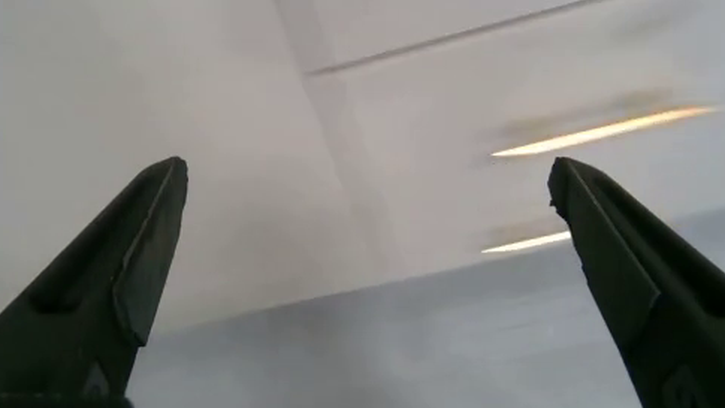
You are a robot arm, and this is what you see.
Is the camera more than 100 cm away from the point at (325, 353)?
no
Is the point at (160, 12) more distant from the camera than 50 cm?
no
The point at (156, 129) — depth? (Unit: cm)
34.3 cm
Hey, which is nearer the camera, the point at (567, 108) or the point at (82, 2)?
the point at (82, 2)
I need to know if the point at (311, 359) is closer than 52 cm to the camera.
no
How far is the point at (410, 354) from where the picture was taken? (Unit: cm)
79.6 cm
